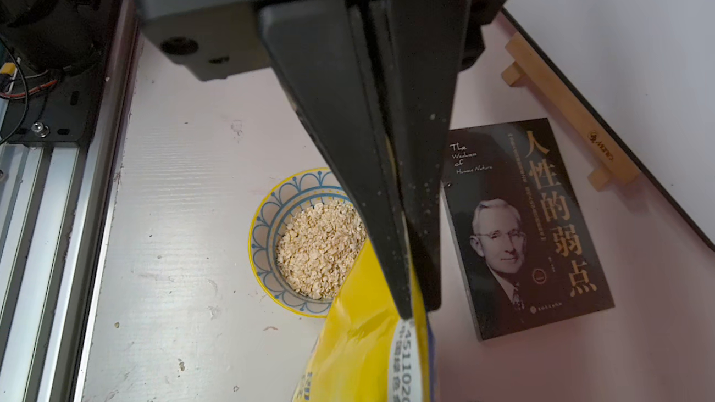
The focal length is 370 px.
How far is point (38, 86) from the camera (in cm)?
35.2
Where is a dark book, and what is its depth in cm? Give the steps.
Position in the image: (536, 282)
Endpoints: (495, 124), (546, 323)
Span in pixels = √((546 - 495)² + (323 - 124)²) = 205 px
Physical span ≈ 20.6 cm
Distance = focal length × physical span / span in pixels = 370 × 20.6 / 205 = 37.2 cm
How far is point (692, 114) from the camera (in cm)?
34.5
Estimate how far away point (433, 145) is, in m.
0.092
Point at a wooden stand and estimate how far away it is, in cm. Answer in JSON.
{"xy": [528, 66], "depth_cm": 40.8}
